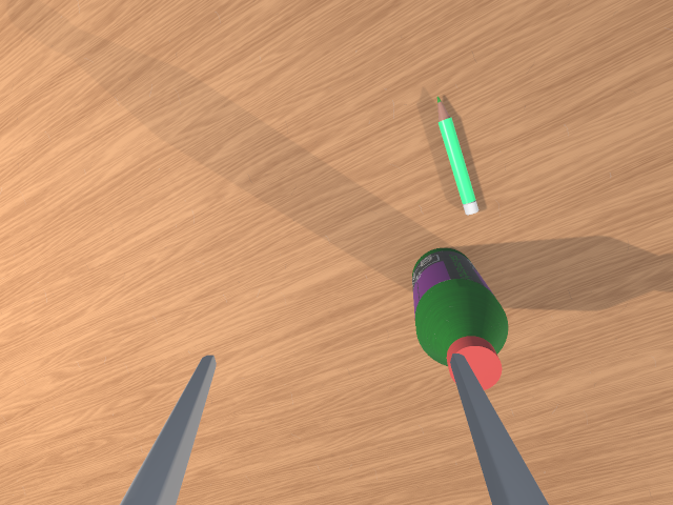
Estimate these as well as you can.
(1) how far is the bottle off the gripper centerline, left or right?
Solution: 8.4 cm to the right
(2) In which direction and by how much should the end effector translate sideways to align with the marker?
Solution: 11.9 cm to the right
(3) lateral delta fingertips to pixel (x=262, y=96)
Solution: 7.3 cm to the left
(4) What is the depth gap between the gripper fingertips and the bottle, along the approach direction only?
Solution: 10.2 cm
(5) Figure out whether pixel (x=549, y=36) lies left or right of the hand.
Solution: right
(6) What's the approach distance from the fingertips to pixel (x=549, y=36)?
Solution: 30.1 cm
